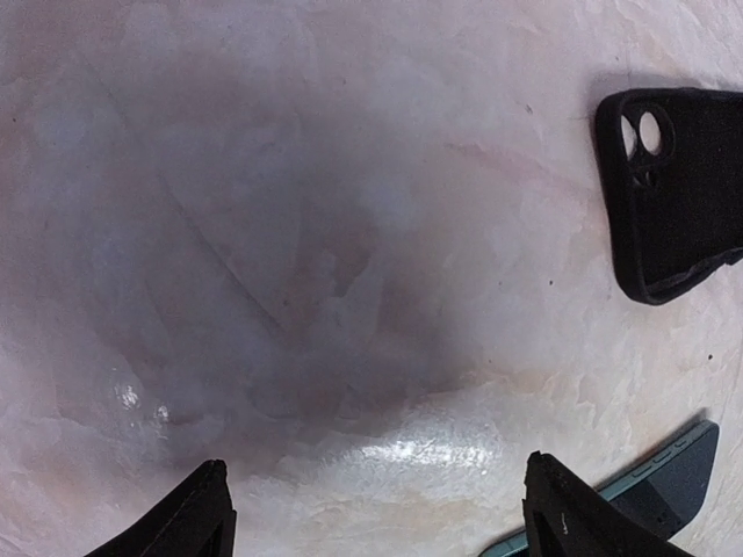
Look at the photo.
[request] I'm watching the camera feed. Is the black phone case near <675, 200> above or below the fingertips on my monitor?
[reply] The black phone case near <675, 200> appears above the fingertips in the 2D image.
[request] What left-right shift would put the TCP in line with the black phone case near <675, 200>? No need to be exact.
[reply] Roughly 5 inches right.
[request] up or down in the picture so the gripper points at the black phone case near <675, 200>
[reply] Nudge it up.
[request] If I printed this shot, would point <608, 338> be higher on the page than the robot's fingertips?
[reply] Yes.
